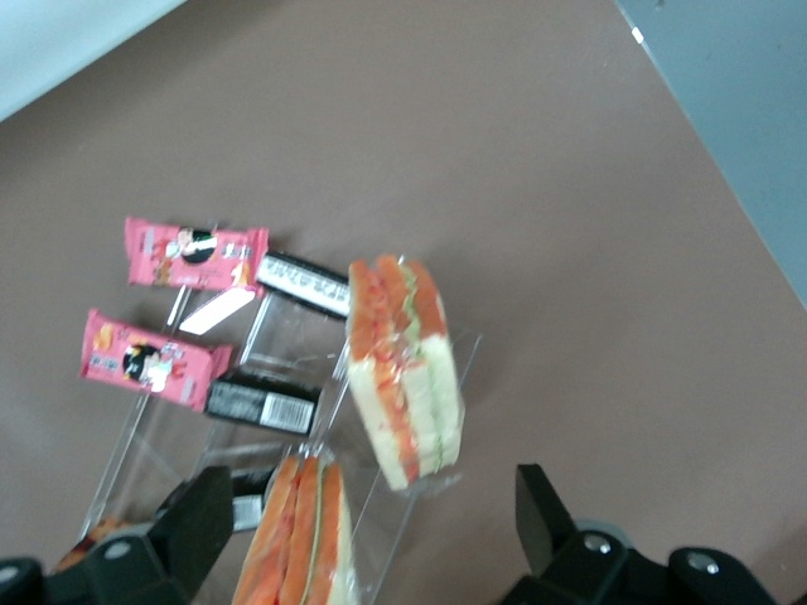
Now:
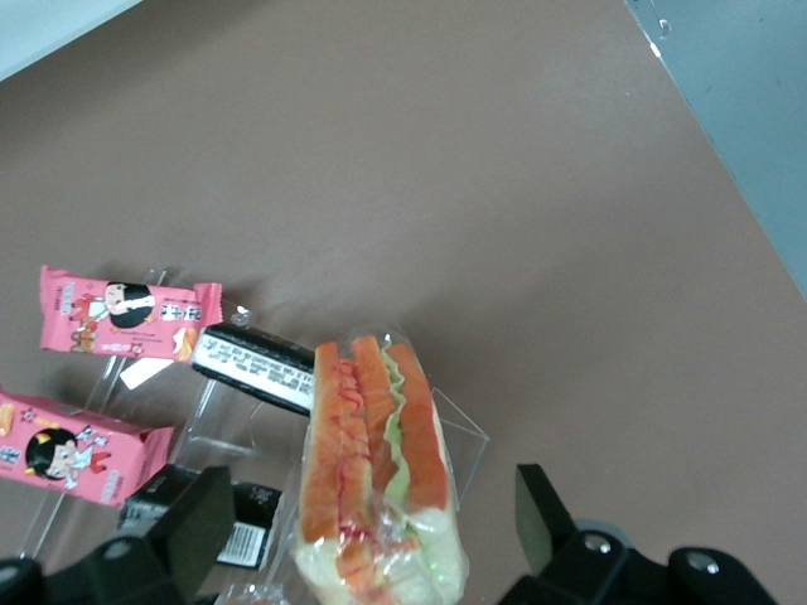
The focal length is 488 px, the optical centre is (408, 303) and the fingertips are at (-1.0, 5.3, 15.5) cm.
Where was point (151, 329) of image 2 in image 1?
[214, 266]
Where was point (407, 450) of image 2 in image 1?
[418, 313]
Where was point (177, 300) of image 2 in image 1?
[234, 242]
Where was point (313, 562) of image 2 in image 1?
[360, 374]
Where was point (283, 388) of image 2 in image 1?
[324, 298]
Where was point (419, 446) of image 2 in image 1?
[426, 311]
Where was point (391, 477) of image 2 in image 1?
[407, 326]
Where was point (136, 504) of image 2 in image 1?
[218, 386]
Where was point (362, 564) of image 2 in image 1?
[390, 379]
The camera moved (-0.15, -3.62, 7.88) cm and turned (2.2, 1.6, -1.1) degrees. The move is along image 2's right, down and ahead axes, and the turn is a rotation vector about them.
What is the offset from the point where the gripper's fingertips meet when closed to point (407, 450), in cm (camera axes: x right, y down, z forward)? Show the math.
Same point in image 1: (418, 313)
Lens distortion: small
With the camera's turn undone = (418, 313) rotated by (-2.2, -1.6, 1.1) degrees = (404, 332)
Shift in y = 332 - 450 = -118 px
Pixels from centre = 332 - 303 = 29 px
Depth = (focal length * move down - pixels from centre * move ahead) / shift = (488 * (-3.62) - 29 * 7.88) / (-118) = (-1766.56 - 228.52) / (-118) = -1995.08 / (-118) = 16.9 cm
Right of the camera = (x - centre x) * depth / focal length = (407 - 408) * 16.9 / 488 = 0.0 cm
Down from the camera = (y - centre y) * depth / focal length = (450 - 303) * 16.9 / 488 = 5.1 cm
Offset = (right, down, depth) - fingertips = (0.0, 5.1, 16.9) - (-1.0, 5.3, 15.5) = (1.0, -0.2, 1.4) cm
Would the fingertips close on that exact spot? maybe
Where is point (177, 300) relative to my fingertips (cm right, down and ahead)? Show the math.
Same point in image 1: (234, 242)
Lens distortion: small
With the camera's turn undone = (234, 242) rotated by (-2.2, -1.6, 1.1) degrees = (220, 257)
Shift in x = 220 - 177 = 43 px
Pixels from centre = 220 - 408 = -188 px
Depth = (focal length * move right - pixels from centre * move ahead) / shift = (488 * (-0.15) - (-188) * 7.88) / 43 = (-73.2 - (-1481.44)) / 43 = 1408.24 / 43 = 32.7 cm
Right of the camera ~ -15.7 cm
Down from the camera ~ -0.2 cm
Offset = (right, down, depth) - fingertips = (-15.7, -0.2, 32.7) - (-1.0, 5.3, 15.5) = (-14.7, -5.5, 17.2) cm
Would the fingertips close on that exact spot? no
